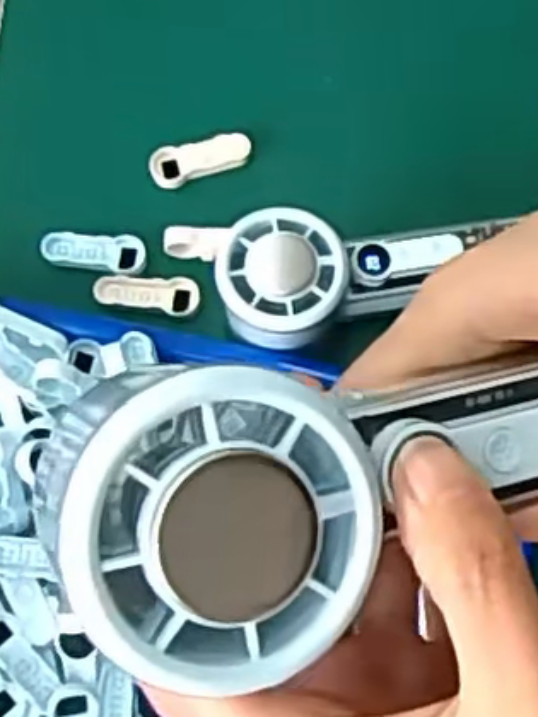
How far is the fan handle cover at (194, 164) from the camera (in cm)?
55.0
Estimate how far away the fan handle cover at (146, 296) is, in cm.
53.3
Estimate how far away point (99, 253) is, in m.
0.535
